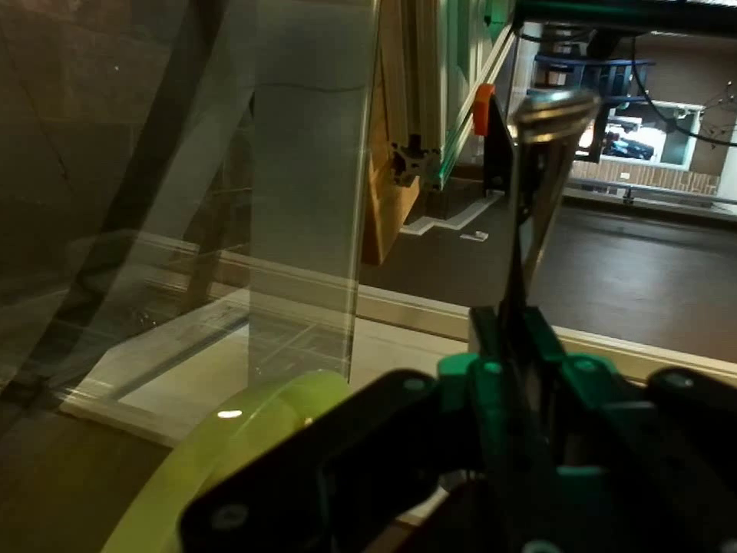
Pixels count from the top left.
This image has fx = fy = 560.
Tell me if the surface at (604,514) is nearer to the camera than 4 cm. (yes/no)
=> No
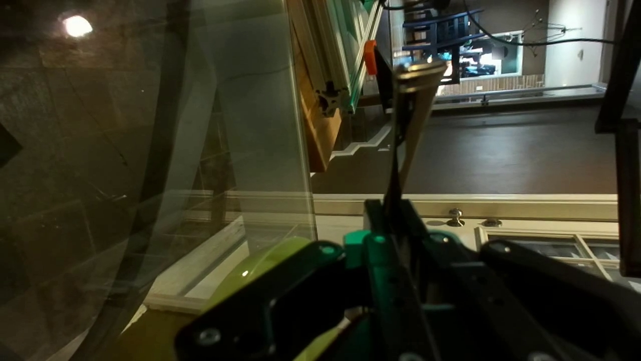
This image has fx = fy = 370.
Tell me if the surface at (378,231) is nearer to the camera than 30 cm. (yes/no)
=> Yes
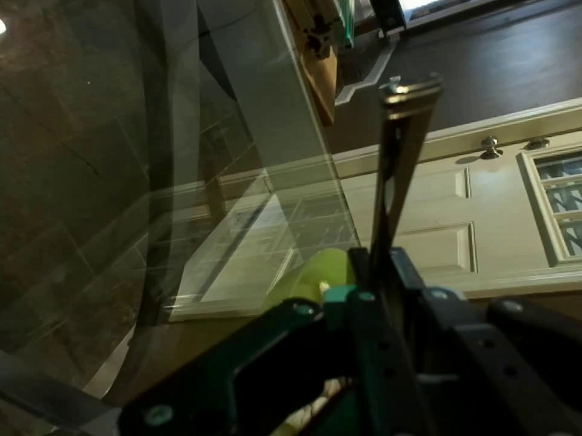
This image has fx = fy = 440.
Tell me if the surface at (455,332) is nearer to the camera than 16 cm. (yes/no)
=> Yes
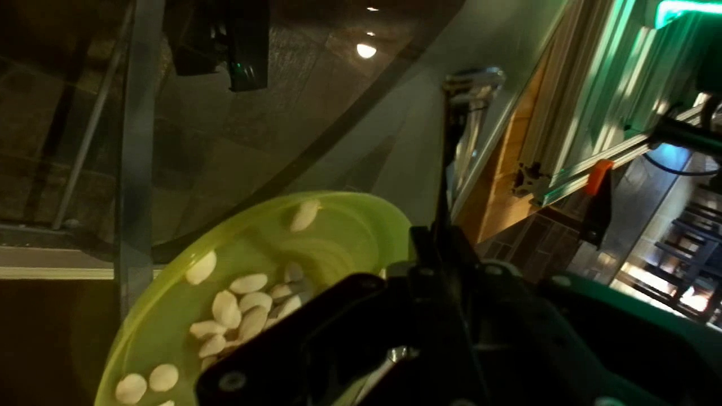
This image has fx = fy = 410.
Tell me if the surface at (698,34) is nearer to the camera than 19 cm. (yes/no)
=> No
